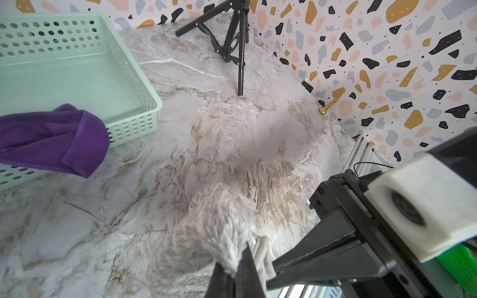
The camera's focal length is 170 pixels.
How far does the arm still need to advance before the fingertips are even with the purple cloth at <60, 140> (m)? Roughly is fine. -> approximately 0.16 metres
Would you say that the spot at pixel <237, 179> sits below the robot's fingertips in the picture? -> no
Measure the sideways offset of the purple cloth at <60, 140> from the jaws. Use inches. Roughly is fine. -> left by 10 inches
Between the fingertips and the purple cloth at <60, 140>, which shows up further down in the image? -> the fingertips
